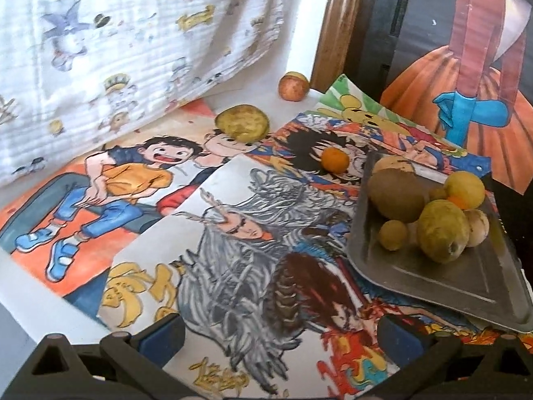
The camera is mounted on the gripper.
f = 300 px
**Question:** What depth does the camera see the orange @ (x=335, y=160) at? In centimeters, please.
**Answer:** 35.7

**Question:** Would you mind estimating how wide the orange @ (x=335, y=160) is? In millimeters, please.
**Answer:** 36

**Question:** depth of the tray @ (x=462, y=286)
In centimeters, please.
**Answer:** 24.5

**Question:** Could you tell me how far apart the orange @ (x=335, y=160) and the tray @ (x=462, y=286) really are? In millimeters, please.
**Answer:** 209

